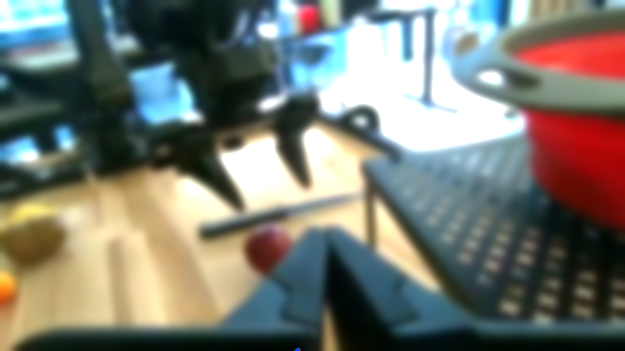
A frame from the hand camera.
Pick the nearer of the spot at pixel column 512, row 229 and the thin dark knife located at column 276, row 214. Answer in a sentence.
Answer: Comparing how far the spot at pixel column 512, row 229 and the thin dark knife located at column 276, row 214 are from the camera, the nearer is the spot at pixel column 512, row 229.
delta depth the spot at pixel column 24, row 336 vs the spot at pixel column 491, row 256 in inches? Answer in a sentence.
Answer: The distance from the camera to the spot at pixel column 24, row 336 exceeds that to the spot at pixel column 491, row 256 by 6.3 inches.
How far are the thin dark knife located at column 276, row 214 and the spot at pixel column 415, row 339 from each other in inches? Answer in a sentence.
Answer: As the crow flies, the thin dark knife located at column 276, row 214 to the spot at pixel column 415, row 339 is 17.1 inches.
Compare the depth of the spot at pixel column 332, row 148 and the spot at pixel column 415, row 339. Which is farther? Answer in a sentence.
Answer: Comparing how far the spot at pixel column 332, row 148 and the spot at pixel column 415, row 339 are from the camera, the farther is the spot at pixel column 332, row 148.
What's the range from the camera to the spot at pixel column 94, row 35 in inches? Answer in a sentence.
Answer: Seen from the camera, the spot at pixel column 94, row 35 lies at a depth of 22.1 inches.
